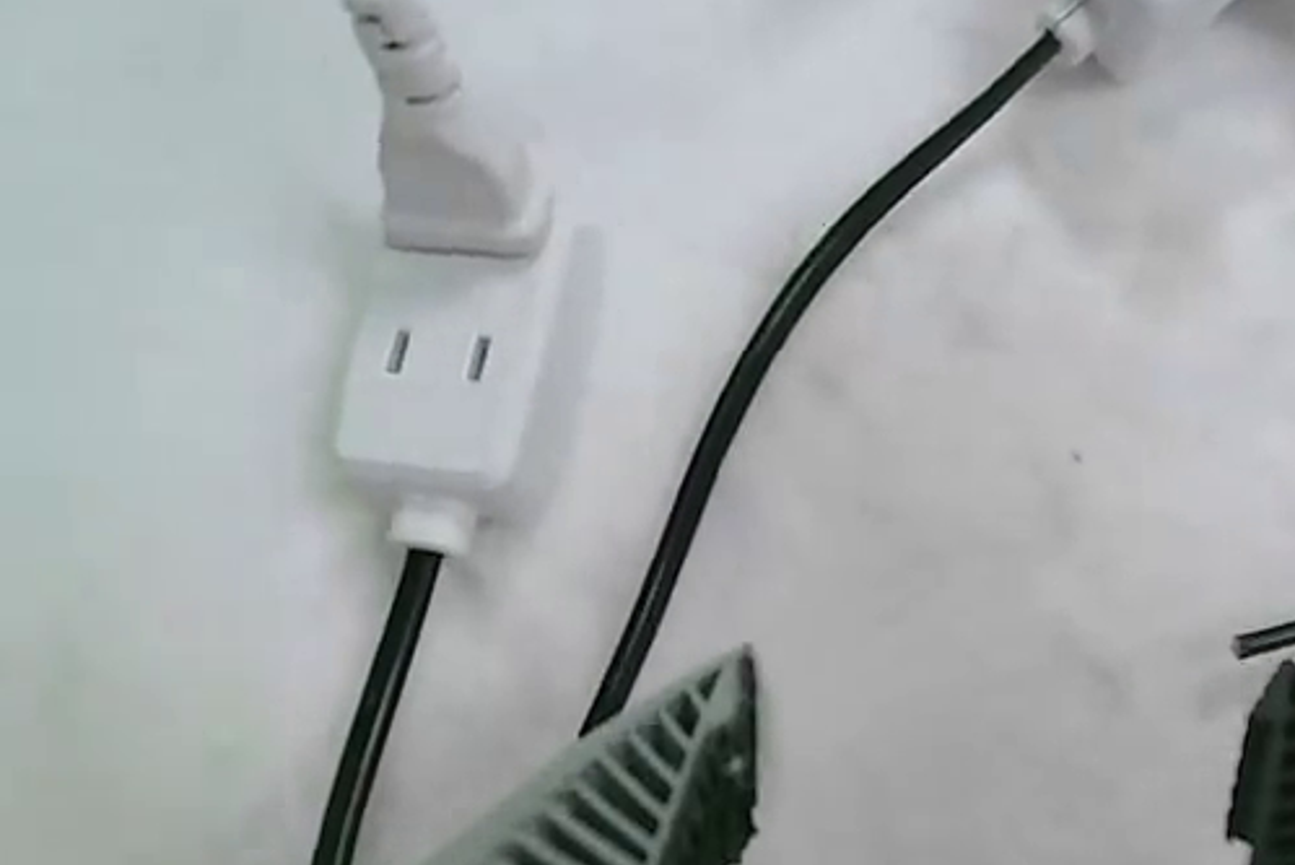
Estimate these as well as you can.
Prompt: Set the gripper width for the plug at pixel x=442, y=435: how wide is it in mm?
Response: 25 millimeters

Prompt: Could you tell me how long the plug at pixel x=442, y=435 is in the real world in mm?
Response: 38 millimeters

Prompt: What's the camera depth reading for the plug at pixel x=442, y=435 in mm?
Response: 148 millimeters

